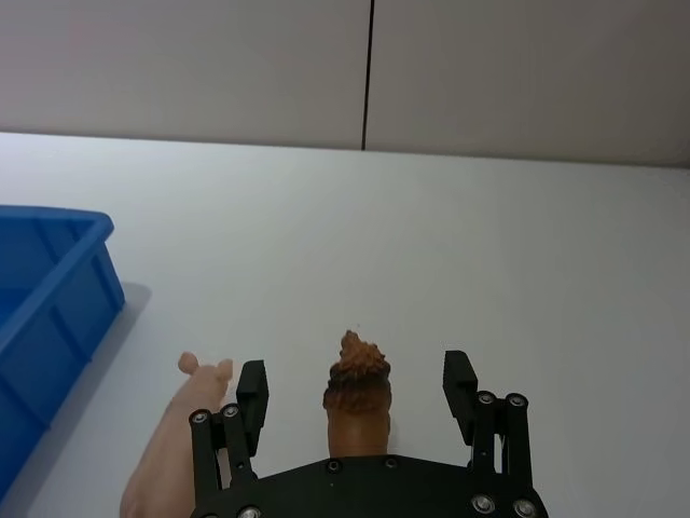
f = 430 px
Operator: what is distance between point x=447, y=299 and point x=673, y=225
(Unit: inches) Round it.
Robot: 11 inches
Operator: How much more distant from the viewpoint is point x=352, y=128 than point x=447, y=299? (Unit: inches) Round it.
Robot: 7 inches
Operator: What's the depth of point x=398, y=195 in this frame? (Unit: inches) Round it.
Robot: 18 inches
